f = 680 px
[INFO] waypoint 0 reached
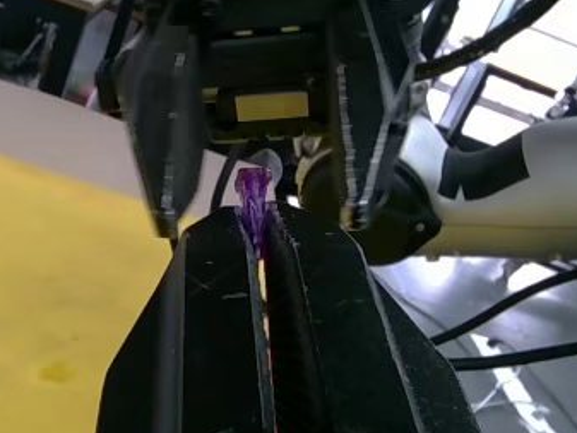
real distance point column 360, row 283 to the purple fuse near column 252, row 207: 1.0 inches
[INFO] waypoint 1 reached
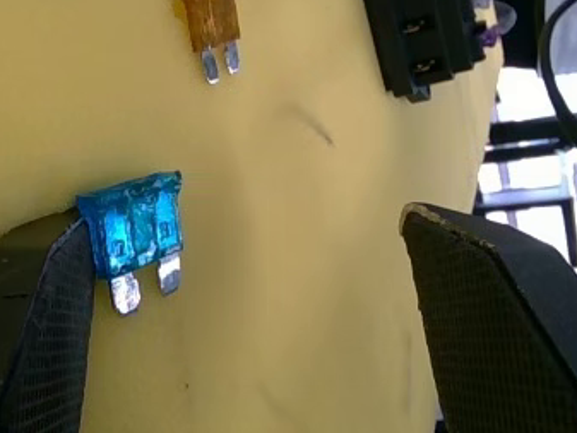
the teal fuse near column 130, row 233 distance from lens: 3.8 inches
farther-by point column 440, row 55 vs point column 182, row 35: 4.9 inches
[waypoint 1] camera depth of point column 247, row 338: 5.1 inches
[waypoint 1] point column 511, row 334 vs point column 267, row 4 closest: point column 511, row 334
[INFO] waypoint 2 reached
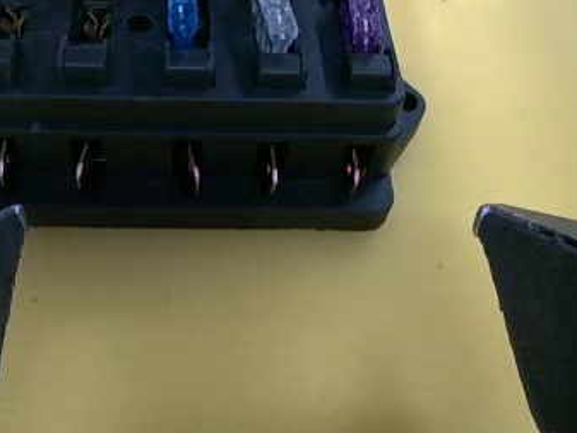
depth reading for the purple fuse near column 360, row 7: 4.4 inches
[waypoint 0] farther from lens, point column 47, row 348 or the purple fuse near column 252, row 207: point column 47, row 348
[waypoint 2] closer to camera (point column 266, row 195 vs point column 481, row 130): point column 266, row 195
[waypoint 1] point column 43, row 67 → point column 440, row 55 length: 7.4 inches
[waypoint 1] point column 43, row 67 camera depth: 3.5 inches
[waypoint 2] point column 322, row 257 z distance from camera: 5.0 inches
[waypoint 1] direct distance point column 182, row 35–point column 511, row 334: 3.2 inches
